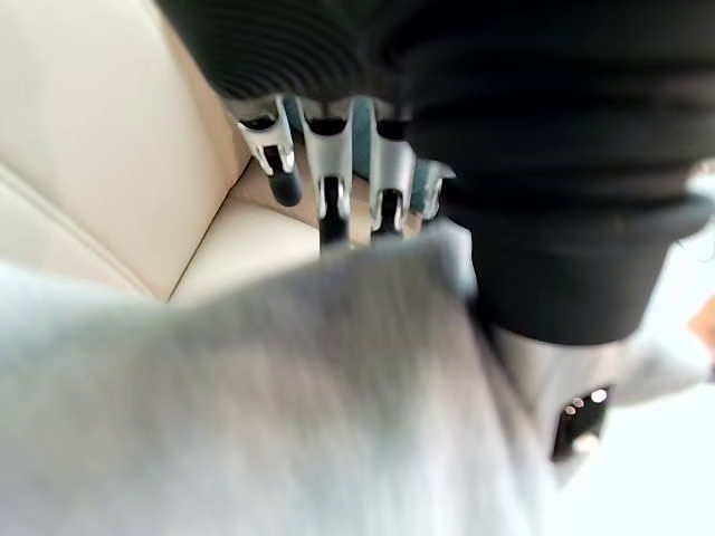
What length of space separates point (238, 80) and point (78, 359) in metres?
0.076

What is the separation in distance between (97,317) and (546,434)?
0.113 m

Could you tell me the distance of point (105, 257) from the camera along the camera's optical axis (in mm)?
312

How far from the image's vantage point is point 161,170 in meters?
0.355

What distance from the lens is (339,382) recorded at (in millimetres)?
80

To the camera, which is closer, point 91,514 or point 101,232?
point 91,514

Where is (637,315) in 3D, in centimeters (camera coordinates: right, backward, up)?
(5.1, -6.4, -0.7)

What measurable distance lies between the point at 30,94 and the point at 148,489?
28.8 cm

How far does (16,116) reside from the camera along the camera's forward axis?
22.1cm

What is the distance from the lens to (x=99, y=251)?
305mm

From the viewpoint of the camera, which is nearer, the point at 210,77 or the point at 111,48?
the point at 210,77

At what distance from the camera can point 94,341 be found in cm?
8.3

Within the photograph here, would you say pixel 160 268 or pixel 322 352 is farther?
pixel 160 268

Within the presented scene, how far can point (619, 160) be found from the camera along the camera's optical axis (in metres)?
0.049

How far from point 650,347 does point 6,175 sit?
352 millimetres

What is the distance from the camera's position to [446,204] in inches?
2.70

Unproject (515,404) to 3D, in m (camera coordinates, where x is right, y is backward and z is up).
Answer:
(0.033, -0.076, -0.028)

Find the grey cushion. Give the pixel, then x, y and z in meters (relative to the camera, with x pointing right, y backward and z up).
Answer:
(245, 391), at (-0.028, -0.077, -0.026)
